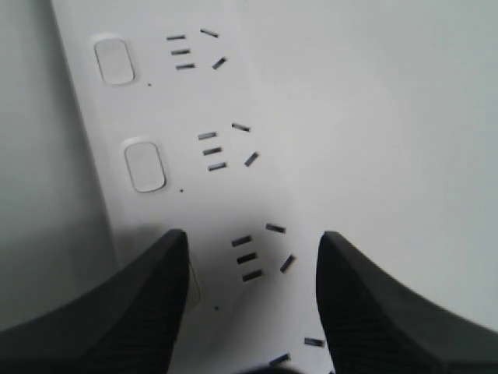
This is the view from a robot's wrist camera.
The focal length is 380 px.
> What is the remaining forward travel for the fingers to reach the power strip at (195, 203)?
2.6 centimeters
> Side of the power strip at (195, 203) with respect to the end effector: left or right?
Left
